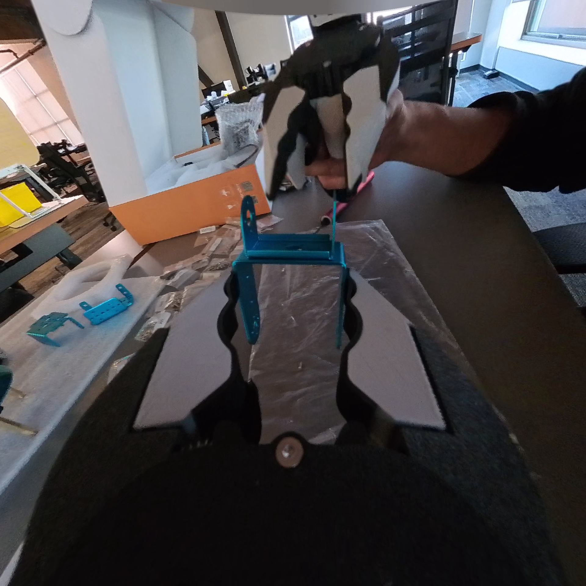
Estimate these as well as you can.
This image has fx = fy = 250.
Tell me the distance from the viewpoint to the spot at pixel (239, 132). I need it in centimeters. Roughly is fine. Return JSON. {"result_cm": 57}
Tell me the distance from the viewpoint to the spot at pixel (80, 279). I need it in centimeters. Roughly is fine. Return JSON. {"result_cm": 44}
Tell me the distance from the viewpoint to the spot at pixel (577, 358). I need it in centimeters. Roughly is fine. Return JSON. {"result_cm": 17}
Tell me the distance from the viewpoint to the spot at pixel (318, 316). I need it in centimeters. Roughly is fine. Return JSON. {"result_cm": 25}
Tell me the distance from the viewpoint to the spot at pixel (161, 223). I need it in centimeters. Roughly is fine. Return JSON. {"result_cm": 47}
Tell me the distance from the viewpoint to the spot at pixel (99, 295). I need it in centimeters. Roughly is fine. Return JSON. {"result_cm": 37}
